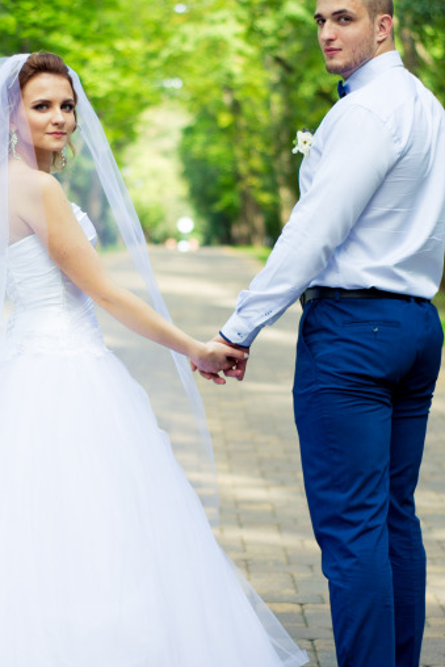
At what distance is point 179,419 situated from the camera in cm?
1071

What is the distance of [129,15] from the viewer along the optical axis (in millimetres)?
34132

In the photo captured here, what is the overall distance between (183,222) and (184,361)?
72.9 meters

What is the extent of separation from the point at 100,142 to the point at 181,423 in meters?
6.18

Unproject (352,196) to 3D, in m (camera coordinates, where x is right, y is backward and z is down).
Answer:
(0.38, -3.86, -0.40)

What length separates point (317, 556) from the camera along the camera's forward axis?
6.77m

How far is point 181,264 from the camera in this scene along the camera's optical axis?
127ft

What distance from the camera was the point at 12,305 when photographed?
444 cm

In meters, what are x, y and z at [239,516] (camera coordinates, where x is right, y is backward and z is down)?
(0.10, -7.65, 1.07)

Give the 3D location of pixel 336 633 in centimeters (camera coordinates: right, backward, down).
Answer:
(35, -400, 91)

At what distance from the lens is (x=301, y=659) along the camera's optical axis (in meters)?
4.46

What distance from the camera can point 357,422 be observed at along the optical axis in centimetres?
393

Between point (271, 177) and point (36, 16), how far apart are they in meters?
33.4

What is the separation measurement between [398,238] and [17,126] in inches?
50.8

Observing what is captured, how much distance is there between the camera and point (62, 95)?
166 inches

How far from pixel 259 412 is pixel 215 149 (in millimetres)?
49484

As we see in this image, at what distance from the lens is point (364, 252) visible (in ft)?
12.9

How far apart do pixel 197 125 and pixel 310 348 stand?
5790cm
